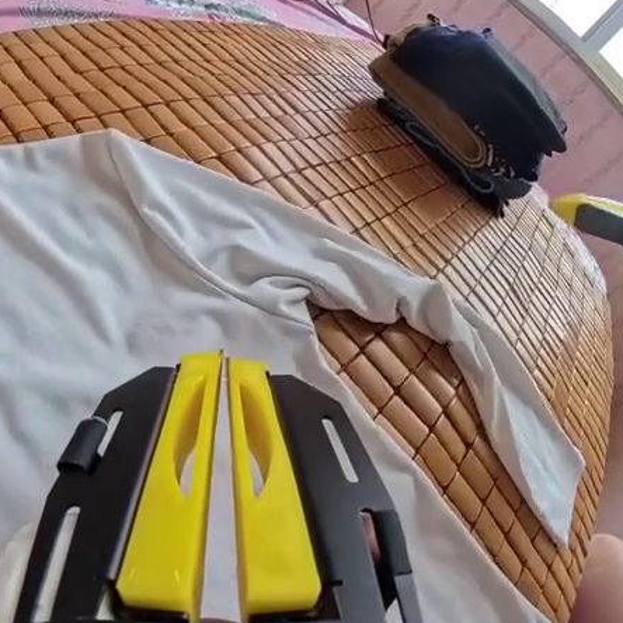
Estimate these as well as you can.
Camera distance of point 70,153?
22.4 cm

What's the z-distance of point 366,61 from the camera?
71.2 cm

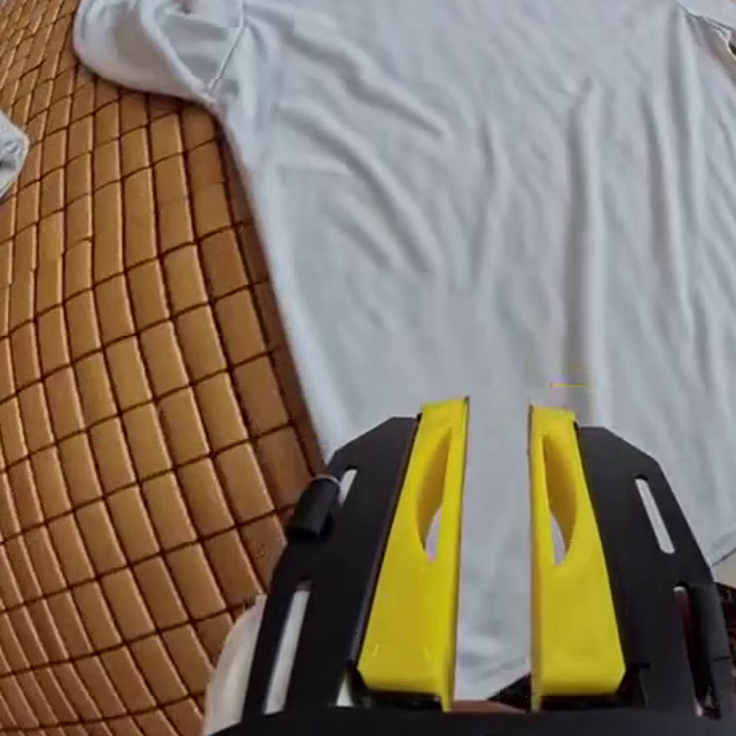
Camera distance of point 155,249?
26.2 cm

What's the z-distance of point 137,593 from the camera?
22.2 cm

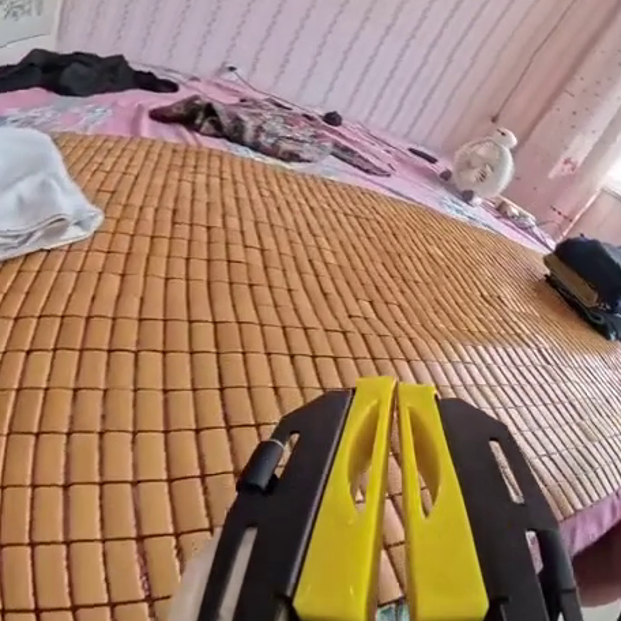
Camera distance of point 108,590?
17.4 cm

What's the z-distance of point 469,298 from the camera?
64.6 cm

